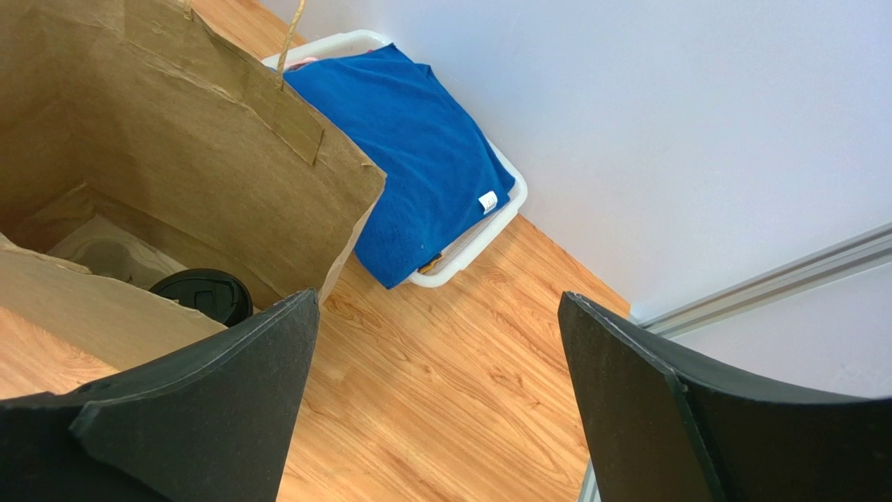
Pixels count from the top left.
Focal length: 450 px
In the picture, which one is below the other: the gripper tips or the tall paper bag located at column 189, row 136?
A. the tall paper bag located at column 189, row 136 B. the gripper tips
B
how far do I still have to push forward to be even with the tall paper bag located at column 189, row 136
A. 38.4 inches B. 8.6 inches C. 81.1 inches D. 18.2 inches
B
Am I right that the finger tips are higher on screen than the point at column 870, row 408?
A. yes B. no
A
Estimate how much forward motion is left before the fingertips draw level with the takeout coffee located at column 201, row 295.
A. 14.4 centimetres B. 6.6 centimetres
A
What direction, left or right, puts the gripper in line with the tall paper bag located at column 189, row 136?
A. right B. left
B
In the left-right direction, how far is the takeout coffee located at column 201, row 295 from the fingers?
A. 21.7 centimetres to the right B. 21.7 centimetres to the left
B
